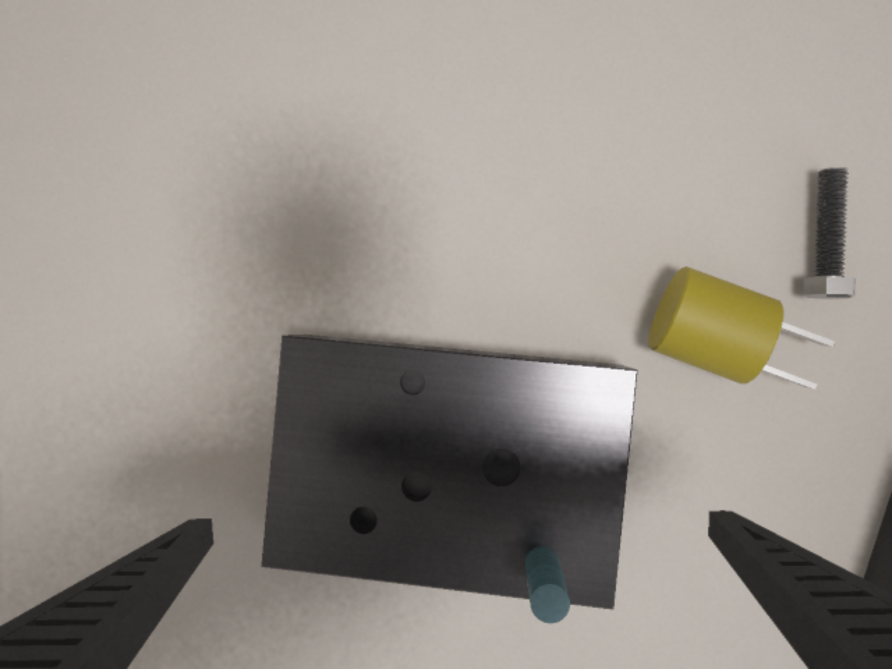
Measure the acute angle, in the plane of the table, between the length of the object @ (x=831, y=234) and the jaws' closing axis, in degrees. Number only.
87
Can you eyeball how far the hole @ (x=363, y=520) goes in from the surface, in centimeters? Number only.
0.9
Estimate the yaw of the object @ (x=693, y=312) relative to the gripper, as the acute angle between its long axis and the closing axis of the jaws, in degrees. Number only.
22
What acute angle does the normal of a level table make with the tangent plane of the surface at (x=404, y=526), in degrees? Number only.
90
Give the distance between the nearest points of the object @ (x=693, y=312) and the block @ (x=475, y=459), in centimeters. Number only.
0.8
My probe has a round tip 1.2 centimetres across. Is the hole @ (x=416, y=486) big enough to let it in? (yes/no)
No.
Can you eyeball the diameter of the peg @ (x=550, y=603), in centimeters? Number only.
0.9
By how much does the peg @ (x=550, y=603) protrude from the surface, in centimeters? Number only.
2.7
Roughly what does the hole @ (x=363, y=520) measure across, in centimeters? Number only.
0.8
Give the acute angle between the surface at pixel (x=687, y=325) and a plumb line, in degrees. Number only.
79
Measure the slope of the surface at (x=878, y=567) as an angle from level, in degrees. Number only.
90
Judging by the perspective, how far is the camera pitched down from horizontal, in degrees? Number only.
86
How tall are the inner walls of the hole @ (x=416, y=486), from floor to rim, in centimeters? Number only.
0.6
